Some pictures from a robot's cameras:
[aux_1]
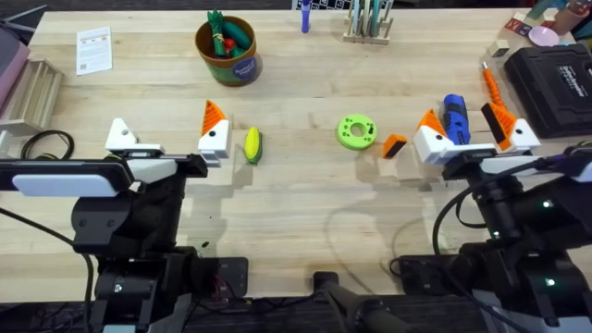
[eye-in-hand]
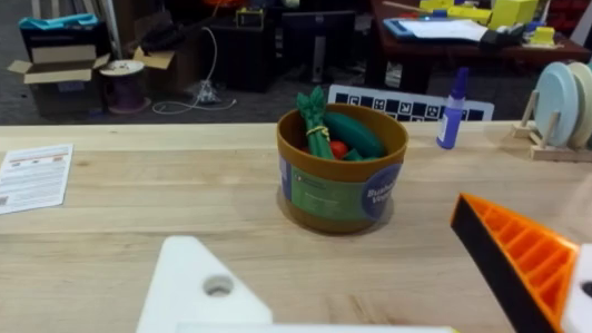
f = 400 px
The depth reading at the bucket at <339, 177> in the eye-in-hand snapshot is 39.3 cm.
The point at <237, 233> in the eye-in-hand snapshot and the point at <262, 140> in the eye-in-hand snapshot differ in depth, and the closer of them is the point at <237, 233> in the eye-in-hand snapshot.
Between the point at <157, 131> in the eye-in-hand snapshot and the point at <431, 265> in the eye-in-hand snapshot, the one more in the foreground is the point at <431, 265> in the eye-in-hand snapshot.
